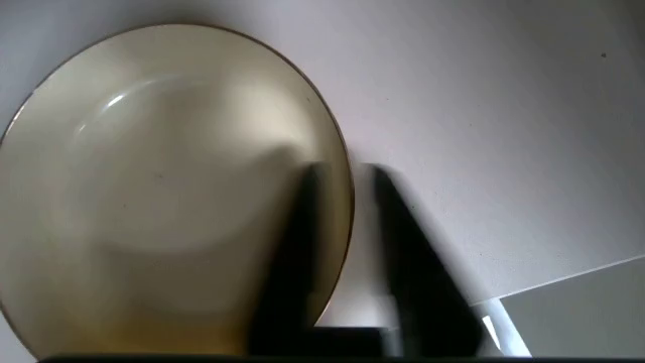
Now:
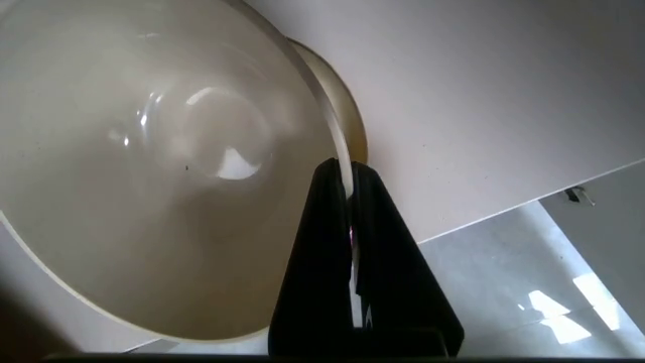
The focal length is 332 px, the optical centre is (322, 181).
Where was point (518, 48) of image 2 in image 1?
[522, 108]
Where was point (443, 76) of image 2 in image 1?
[439, 124]
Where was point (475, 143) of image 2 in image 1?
[468, 210]
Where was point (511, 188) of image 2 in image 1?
[506, 269]
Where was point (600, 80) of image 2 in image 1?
[604, 158]
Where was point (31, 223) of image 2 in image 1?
out of view
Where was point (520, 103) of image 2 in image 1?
[521, 170]
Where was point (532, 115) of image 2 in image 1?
[533, 186]
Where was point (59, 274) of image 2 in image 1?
out of view
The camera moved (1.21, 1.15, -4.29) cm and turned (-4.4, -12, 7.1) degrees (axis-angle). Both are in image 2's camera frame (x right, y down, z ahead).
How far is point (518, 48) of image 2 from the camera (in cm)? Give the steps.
In image 1: (522, 108)
Lens distortion: small
With the camera's turn undone = (522, 108) rotated by (4.4, 12, -7.1) degrees = (624, 31)
Disparity in x = 624 - 518 = 106 px
Pixels from centre = 624 - 322 = 302 px
Depth = (focal length * move right - pixels from centre * move ahead) / disparity = (332 * 1.21 - 302 * (-4.29)) / 106 = (401.72 - (-1295.58)) / 106 = 1697.3 / 106 = 16.0 cm
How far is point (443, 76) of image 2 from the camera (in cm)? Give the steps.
In image 1: (439, 124)
Lens distortion: small
With the camera's turn undone = (439, 124) rotated by (4.4, 12, -7.1) degrees = (517, 69)
Disparity in x = 517 - 443 = 74 px
Pixels from centre = 517 - 322 = 195 px
Depth = (focal length * move right - pixels from centre * move ahead) / disparity = (332 * 1.21 - 195 * (-4.29)) / 74 = (401.72 - (-836.55)) / 74 = 1238.27 / 74 = 16.7 cm
